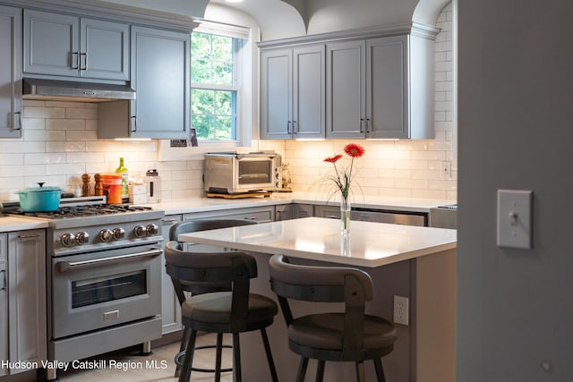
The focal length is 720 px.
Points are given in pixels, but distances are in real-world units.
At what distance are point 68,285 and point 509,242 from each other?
3.34 metres

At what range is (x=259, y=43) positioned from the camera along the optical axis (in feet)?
21.2

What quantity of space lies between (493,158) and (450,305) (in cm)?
184

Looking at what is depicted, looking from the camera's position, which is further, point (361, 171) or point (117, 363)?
point (361, 171)

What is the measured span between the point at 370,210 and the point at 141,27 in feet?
7.14

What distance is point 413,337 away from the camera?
3107mm

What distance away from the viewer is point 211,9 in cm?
610

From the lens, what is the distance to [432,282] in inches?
126

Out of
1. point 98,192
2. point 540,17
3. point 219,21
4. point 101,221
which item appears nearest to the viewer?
point 540,17

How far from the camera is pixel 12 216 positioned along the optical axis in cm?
453

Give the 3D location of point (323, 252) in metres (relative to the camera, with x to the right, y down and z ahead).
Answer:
(0.15, 0.26, 2.98)

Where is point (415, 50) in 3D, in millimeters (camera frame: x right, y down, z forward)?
(1022, -1111, 5664)

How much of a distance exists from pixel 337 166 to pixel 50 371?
10.4 ft

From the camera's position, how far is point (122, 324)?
464 cm

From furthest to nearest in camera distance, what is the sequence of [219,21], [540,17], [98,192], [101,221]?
[219,21]
[98,192]
[101,221]
[540,17]

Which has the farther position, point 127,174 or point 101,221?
point 127,174

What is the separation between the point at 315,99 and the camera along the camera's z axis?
20.1 ft

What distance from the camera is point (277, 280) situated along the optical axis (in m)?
2.79

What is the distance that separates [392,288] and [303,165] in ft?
11.8

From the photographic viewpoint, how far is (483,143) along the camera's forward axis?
1.56 meters

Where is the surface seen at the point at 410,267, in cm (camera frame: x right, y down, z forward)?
(54, 33, 314)

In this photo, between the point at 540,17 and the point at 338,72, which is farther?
the point at 338,72

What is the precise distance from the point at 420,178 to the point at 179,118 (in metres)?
2.06
